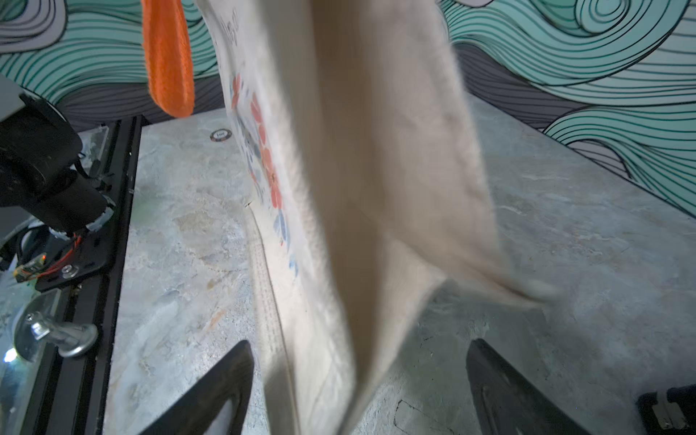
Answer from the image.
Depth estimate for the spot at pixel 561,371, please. 23.1 cm from the camera.
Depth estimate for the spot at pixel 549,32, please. 45.9 cm from the camera.
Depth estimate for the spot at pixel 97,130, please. 51.5 cm from the camera.
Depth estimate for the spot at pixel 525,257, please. 31.1 cm from the camera.
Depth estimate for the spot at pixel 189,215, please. 36.1 cm from the camera.
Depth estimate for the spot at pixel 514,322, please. 26.1 cm from the camera.
